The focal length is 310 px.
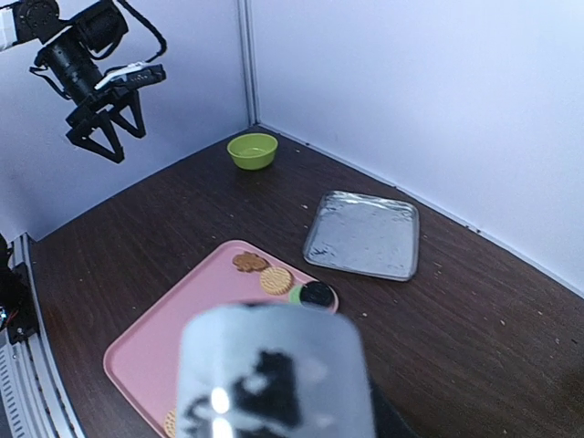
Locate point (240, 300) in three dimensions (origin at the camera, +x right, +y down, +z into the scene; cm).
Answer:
(-8.3, 12.4, 44.0)

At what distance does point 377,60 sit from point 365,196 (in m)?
0.277

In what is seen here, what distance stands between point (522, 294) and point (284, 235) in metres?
0.437

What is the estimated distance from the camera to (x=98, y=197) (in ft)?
2.195

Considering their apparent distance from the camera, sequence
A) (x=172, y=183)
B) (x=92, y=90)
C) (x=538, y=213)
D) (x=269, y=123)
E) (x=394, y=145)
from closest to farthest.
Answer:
(x=92, y=90), (x=538, y=213), (x=394, y=145), (x=172, y=183), (x=269, y=123)

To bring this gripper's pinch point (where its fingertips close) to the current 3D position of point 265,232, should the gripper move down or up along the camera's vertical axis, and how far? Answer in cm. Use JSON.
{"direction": "up", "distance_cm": 2.7}

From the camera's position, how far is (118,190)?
70.3 cm

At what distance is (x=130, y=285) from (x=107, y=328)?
87mm

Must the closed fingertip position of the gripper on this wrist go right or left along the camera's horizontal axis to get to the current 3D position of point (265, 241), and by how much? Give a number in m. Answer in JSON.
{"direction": "left", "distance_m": 0.055}

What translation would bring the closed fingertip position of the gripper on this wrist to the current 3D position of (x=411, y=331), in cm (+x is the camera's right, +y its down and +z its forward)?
(15.9, 10.7, 30.2)

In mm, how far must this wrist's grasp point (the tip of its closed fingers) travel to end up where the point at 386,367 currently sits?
322

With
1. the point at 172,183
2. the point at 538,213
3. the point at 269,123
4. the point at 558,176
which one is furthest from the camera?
the point at 269,123

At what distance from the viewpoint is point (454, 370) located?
13.50 inches

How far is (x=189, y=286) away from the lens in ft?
1.499

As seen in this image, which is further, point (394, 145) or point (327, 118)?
point (327, 118)

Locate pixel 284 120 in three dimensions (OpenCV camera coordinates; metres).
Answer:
(-0.035, -0.267, 0.835)

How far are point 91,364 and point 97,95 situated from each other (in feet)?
1.243

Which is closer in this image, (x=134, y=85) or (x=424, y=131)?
(x=134, y=85)

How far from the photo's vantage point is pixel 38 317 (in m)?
0.395

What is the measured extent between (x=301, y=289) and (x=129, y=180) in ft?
1.839

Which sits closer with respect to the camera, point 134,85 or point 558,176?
point 134,85

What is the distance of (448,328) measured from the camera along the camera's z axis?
39.2 cm

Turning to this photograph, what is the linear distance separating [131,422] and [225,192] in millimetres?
473

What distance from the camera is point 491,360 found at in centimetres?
34.5

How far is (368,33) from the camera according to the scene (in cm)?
52.7

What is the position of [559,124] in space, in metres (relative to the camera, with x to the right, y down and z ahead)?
(0.418, -0.146, 0.352)

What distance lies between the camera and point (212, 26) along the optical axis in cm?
67.3
